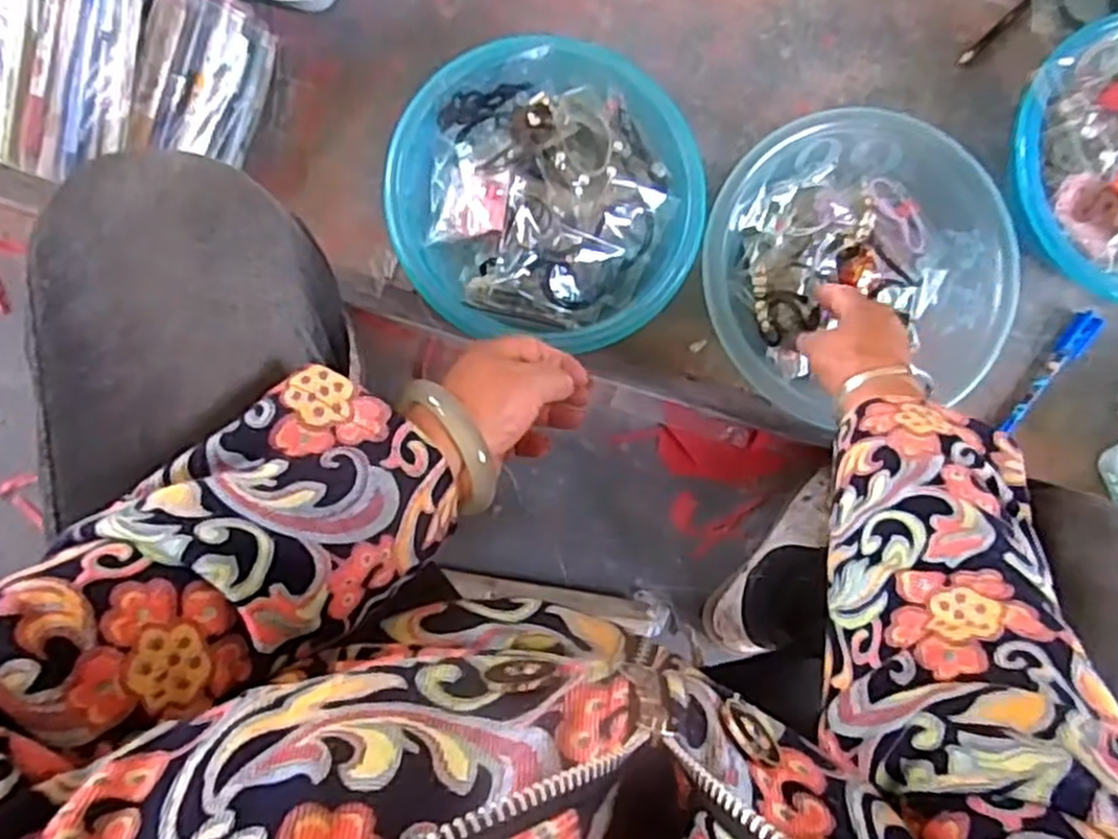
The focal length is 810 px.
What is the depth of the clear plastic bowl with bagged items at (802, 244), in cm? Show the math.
Edges: (827, 111), (827, 431)
Actual size ≈ 25.3 cm
Apparent size = 431 - 111 = 320 px
Depth = focal length · actual size / apparent size = 810 · 25.3 / 320 = 64.0 cm
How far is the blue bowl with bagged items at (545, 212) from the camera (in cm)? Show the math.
Edges: (382, 194), (708, 194)
Actual size ≈ 24.8 cm
Apparent size = 708 - 382 = 326 px
Depth = focal length · actual size / apparent size = 810 · 24.8 / 326 = 61.6 cm
